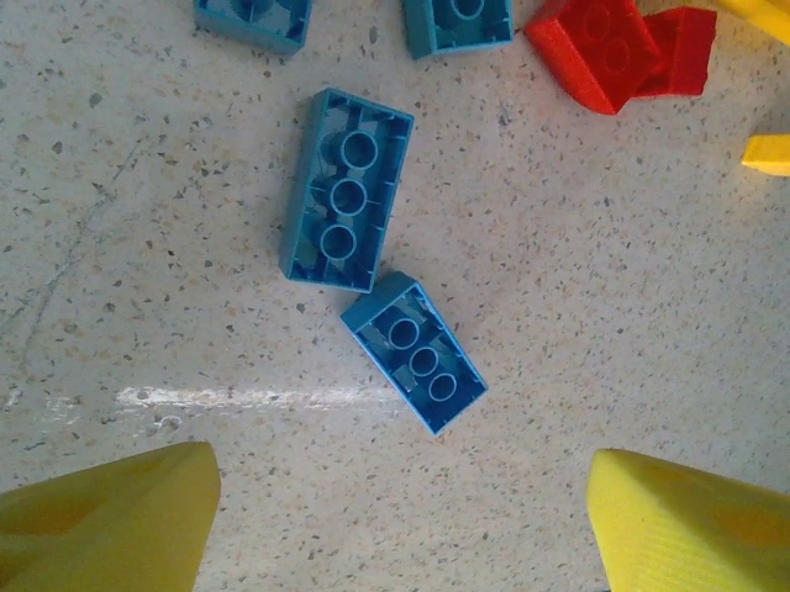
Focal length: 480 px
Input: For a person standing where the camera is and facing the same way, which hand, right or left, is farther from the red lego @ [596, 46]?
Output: left
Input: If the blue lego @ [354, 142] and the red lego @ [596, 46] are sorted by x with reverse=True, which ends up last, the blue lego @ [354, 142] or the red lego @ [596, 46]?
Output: the blue lego
